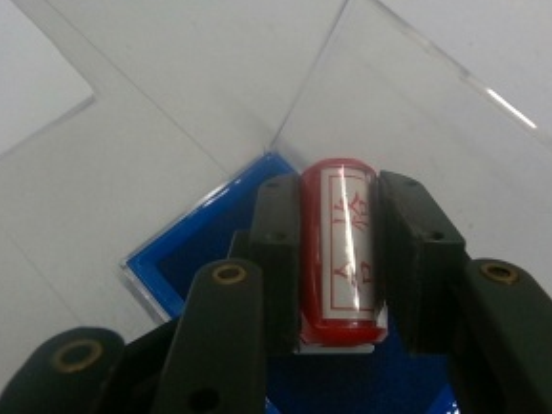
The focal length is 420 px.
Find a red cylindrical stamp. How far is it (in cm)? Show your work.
Location: (342, 302)
Edge pixels: (343, 159), (343, 346)
Size in pixels = 346 - 159 = 187 px
Physical size ≈ 4.0 cm
Depth = focal length * physical size / size in pixels = 420 * 4.0 / 187 = 9.0 cm
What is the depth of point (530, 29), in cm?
29.0
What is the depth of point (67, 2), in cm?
24.4
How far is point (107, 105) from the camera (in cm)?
21.7
